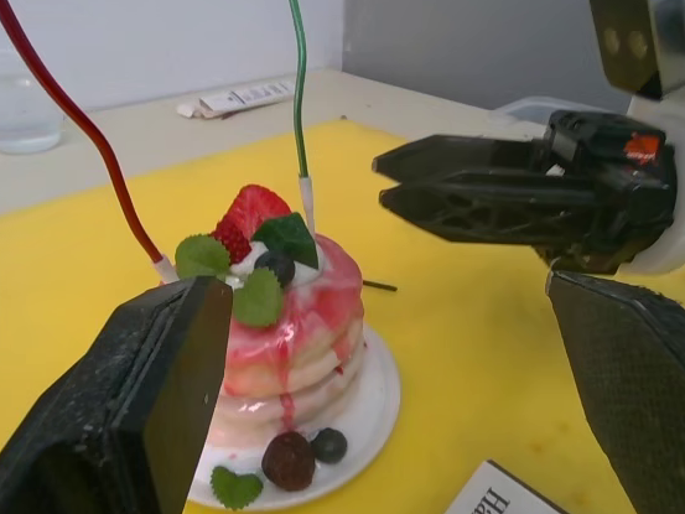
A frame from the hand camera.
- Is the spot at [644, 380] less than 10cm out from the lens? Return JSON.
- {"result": true}
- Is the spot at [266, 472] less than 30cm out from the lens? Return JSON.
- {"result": true}
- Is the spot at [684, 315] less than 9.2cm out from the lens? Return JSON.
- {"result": true}
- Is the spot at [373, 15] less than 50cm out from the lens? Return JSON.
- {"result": false}
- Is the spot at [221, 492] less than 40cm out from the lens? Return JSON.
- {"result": true}
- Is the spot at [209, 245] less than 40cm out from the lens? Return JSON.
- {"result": true}
